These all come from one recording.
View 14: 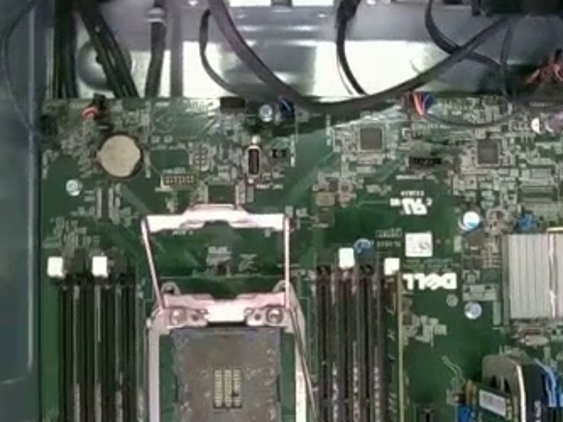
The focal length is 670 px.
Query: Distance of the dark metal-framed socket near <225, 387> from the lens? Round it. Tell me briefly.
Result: It's 32 centimetres away.
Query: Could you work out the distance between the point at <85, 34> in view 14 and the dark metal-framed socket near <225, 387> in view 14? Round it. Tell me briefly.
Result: Estimated: 20 centimetres.
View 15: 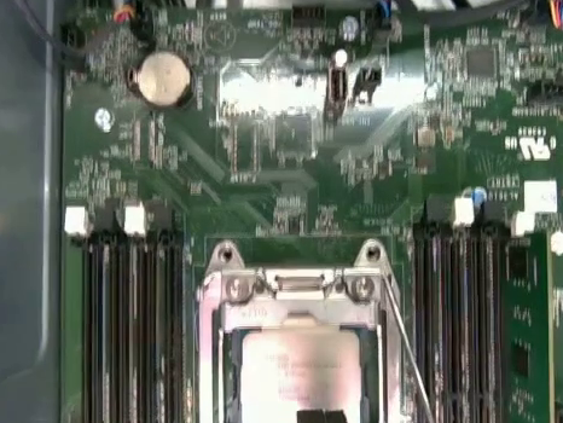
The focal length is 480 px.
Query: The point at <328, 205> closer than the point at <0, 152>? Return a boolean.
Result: False
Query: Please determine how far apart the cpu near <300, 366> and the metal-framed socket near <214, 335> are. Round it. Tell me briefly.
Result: Close to 3 centimetres.
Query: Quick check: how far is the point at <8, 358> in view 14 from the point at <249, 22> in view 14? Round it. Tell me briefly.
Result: Straight line: 20 centimetres.
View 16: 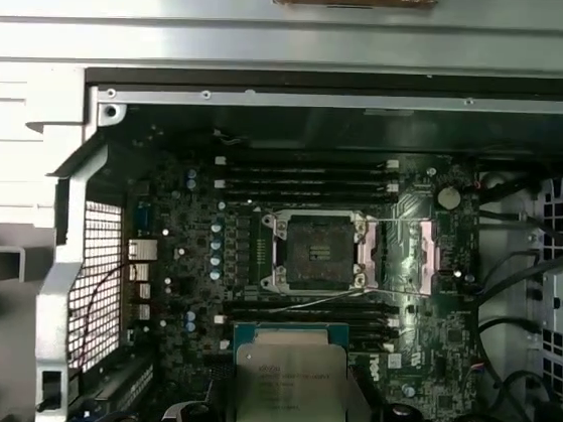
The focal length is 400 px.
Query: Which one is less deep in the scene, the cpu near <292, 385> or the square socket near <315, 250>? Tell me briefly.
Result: The cpu is nearer.
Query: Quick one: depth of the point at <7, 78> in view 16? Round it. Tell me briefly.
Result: About 37 centimetres.
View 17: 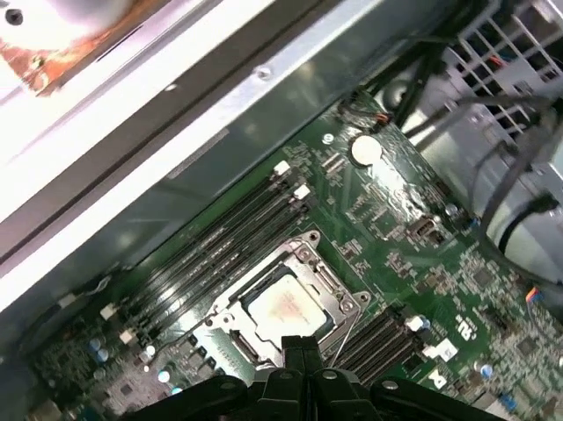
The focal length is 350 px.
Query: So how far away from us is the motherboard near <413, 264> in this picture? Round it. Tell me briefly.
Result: It's roughly 25 centimetres from the lens.
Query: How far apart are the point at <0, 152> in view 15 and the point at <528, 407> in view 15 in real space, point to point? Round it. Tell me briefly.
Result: About 19 centimetres, straight-line.
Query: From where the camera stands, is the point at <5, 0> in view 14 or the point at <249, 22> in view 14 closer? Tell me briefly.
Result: The point at <5, 0> in view 14 is nearer the lens.
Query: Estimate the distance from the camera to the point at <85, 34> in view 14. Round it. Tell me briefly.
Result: Around 36 centimetres.
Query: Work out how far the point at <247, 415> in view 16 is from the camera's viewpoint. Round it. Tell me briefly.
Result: The point at <247, 415> in view 16 sits about 15 centimetres away.
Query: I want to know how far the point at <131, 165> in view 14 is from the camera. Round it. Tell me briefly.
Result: I'd say 33 centimetres.
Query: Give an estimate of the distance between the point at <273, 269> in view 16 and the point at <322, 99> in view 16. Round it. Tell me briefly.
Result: Best guess: 18 centimetres.
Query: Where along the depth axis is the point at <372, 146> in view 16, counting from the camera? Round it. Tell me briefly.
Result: Somewhere near 35 centimetres.
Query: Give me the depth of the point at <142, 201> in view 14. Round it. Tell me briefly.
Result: I'd say 33 centimetres.
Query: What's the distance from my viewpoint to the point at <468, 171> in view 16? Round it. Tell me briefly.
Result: It's roughly 36 centimetres from the lens.
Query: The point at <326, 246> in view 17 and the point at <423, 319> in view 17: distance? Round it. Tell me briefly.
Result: That's roughly 8 centimetres.
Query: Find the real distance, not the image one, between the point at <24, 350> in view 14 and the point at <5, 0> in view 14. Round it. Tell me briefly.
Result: Best guess: 16 centimetres.
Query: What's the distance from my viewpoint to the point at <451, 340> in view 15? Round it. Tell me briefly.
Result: Somewhere near 18 centimetres.
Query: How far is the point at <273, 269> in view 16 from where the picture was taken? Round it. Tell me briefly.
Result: Around 35 centimetres.
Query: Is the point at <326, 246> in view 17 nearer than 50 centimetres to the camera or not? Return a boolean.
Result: True
